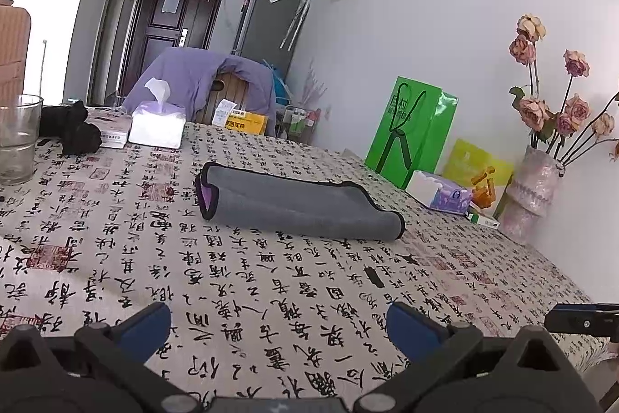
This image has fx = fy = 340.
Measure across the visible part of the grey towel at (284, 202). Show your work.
True size ≈ 31.5 cm
Edge pixels: (196, 190), (403, 219)
Size in the image = √((403 - 196)² + (219 - 190)²) = 209 px
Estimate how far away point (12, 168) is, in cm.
34.0
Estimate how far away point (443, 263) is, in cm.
49.7
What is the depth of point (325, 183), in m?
0.636
